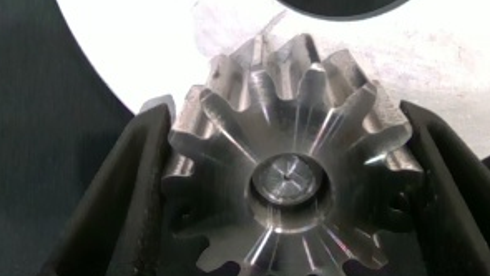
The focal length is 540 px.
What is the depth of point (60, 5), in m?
0.127
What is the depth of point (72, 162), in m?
0.145
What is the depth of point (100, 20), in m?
0.127
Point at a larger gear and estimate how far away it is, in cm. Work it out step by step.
Position in the image: (293, 173)
Opposite edges: (175, 127), (406, 214)
Size in the image = √((406 - 175)² + (214 - 127)²) = 247 px
True size ≈ 4.7 cm
Distance = focal length · true size / size in the image = 540 · 4.7 / 247 = 10.3 cm
